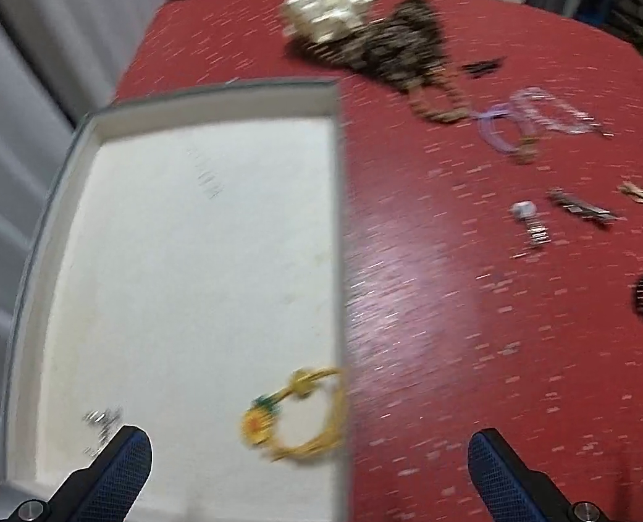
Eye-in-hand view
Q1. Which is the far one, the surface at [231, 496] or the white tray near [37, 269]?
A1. The white tray near [37, 269].

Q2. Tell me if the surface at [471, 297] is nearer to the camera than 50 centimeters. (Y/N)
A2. Y.

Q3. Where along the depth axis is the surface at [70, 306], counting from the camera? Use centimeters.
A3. 22.0 centimeters.

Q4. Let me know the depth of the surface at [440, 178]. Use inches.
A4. 10.3 inches.

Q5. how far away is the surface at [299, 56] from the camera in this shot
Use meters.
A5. 0.333 meters.

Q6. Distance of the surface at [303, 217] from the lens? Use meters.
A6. 0.243 meters.

